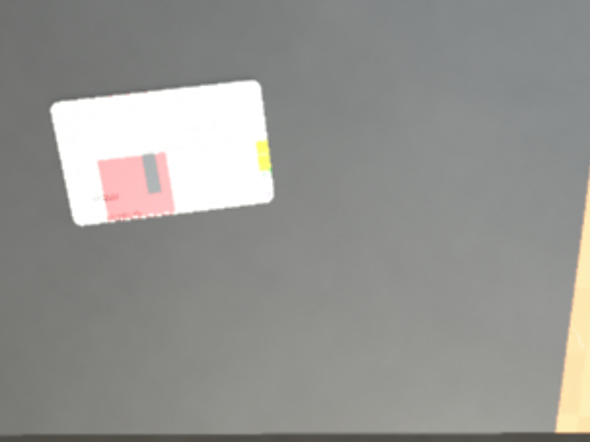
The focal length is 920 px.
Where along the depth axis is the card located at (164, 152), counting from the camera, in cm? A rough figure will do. approx. 40cm
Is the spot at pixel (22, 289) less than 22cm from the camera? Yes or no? no
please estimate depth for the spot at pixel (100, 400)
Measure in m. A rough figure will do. approx. 0.44m
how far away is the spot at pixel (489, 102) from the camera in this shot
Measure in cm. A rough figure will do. approx. 40cm
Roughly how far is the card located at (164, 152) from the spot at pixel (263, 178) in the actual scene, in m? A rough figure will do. approx. 0.04m
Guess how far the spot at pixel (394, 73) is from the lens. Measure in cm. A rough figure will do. approx. 39cm
